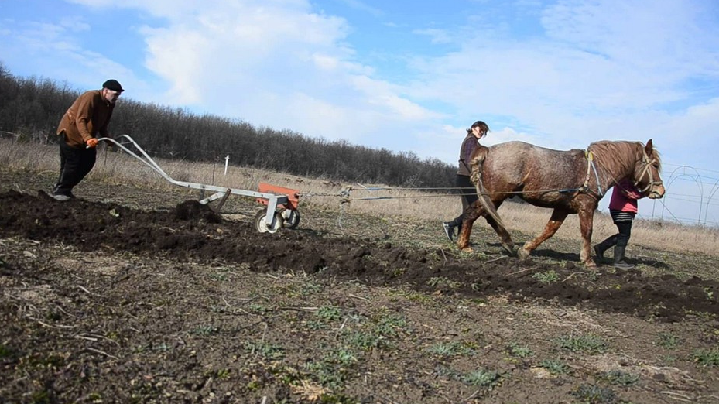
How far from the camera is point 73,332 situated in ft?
11.8

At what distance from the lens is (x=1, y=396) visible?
2.78m

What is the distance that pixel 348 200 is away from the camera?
8382mm

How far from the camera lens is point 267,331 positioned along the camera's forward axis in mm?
4224

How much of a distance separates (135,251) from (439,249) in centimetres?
425

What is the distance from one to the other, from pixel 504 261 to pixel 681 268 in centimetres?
516

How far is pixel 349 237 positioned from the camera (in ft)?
30.8

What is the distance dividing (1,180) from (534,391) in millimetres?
11061

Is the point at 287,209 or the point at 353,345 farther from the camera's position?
the point at 287,209

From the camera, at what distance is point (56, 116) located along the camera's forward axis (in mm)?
47342

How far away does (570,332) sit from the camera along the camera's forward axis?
524cm

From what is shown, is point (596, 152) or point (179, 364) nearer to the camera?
point (179, 364)

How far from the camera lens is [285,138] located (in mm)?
58960

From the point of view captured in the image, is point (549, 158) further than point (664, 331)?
Yes

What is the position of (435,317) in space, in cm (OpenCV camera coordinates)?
(63, 97, 517)

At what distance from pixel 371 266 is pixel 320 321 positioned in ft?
7.15

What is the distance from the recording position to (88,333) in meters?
3.62

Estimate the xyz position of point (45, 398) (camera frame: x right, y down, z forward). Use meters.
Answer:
(-1.45, 0.91, 2.84)

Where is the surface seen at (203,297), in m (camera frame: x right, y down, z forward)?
(-1.21, 0.74, 4.77)

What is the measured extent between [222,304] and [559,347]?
2.59 meters

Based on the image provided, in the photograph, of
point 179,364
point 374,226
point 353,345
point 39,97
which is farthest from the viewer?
point 39,97

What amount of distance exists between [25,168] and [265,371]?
13.1 m

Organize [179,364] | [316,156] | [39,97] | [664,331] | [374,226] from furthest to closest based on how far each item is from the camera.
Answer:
[316,156] > [39,97] > [374,226] > [664,331] > [179,364]
